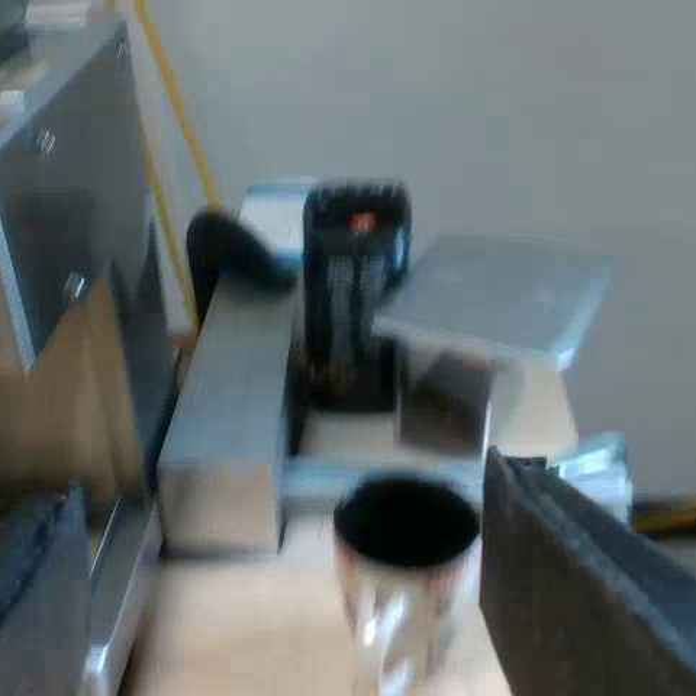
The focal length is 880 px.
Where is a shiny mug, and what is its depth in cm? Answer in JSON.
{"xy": [406, 580], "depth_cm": 45.5}
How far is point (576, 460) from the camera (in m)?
0.62
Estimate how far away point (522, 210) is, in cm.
122.9
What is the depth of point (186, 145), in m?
1.22
